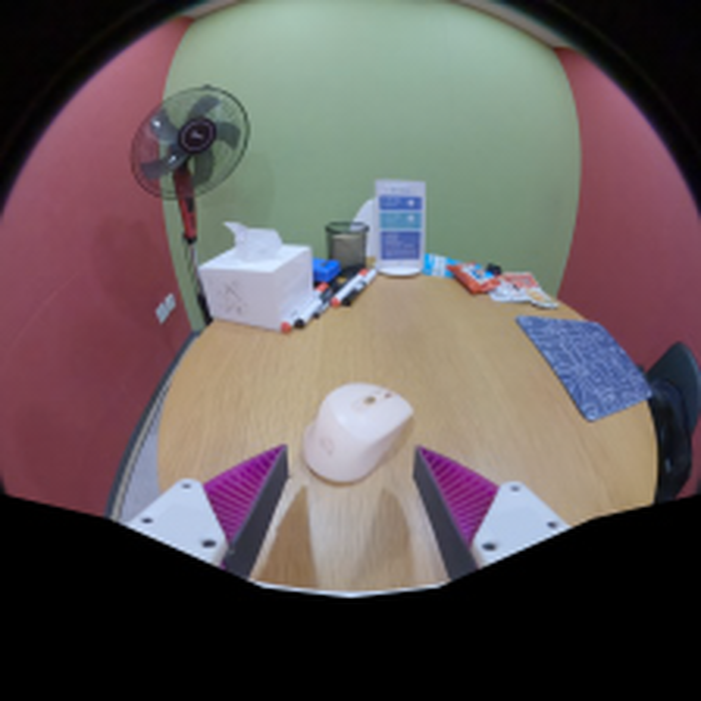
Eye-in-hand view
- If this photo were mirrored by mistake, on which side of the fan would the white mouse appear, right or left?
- left
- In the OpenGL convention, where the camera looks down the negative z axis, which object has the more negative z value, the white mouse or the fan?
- the fan
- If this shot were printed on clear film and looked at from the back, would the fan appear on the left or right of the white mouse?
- right
